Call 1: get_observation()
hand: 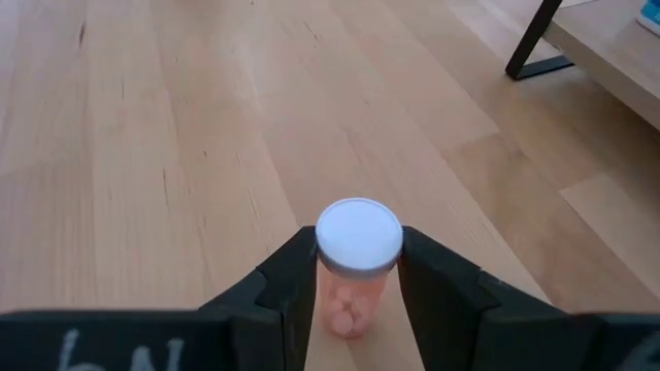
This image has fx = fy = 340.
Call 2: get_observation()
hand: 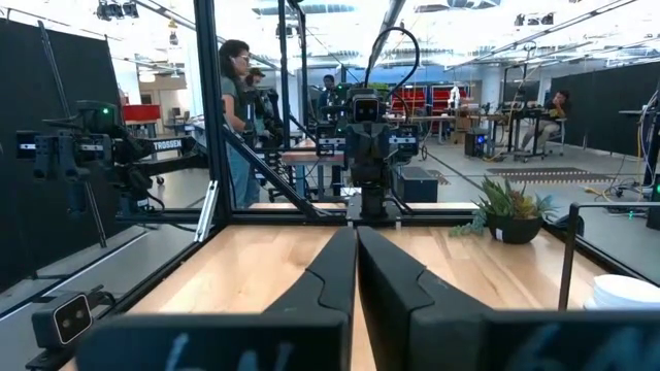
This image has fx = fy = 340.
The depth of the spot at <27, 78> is 230.6 centimeters.
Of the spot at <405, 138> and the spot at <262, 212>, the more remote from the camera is the spot at <262, 212>.
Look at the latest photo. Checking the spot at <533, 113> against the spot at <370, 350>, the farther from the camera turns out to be the spot at <533, 113>.
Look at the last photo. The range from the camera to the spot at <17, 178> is 223.9 centimeters.
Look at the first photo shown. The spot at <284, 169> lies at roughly 19.3 centimeters from the camera.
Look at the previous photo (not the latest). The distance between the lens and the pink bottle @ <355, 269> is 9.4 centimeters.
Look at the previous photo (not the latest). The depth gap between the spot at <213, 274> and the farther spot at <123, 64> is 8.6 centimeters.
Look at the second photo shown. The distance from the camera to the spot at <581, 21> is 476.2 centimeters.
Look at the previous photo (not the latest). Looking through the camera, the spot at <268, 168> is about 19.3 centimeters away.
